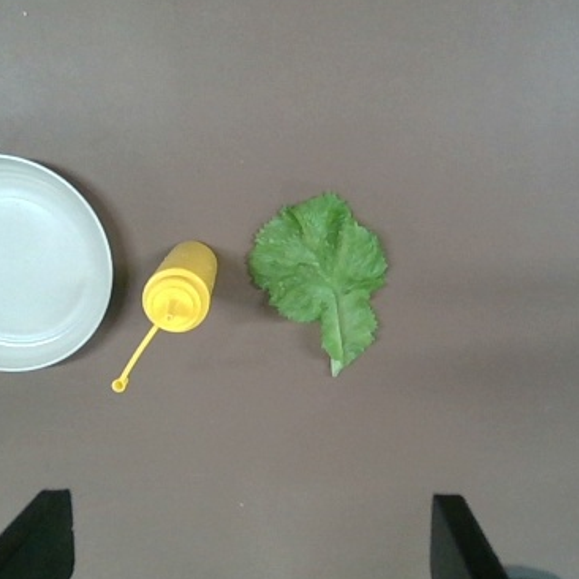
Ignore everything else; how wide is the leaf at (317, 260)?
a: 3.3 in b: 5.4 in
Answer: b
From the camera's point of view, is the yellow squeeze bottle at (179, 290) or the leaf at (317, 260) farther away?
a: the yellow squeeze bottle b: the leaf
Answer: b
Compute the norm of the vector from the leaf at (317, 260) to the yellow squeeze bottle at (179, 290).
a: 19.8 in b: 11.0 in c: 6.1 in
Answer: c
